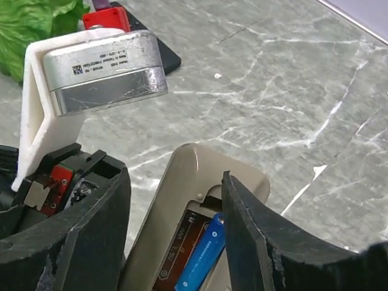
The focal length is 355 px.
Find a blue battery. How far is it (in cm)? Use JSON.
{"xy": [196, 266], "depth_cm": 15.8}
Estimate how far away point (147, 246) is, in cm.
16.2
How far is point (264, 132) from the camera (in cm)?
43.0
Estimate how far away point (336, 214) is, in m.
0.379
